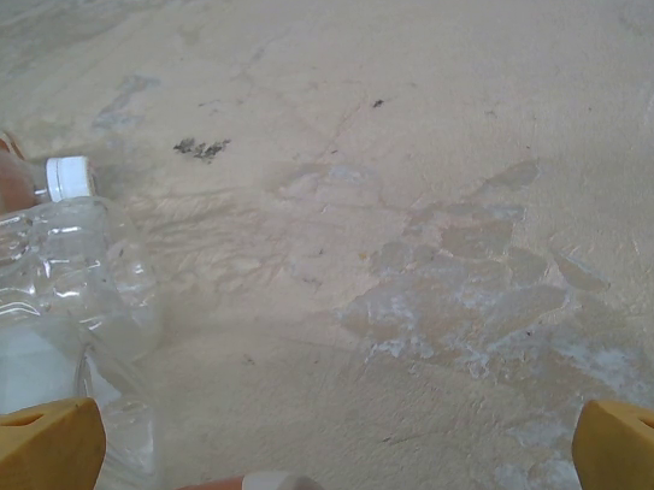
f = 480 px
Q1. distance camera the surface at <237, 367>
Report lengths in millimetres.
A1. about 175 millimetres

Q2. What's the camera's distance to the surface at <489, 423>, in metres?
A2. about 0.148 metres

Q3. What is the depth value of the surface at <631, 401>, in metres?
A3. about 0.145 metres

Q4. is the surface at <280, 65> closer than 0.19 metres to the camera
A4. no

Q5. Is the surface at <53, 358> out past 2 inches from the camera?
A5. yes

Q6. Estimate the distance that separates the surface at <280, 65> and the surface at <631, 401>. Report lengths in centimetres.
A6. about 25.7 centimetres

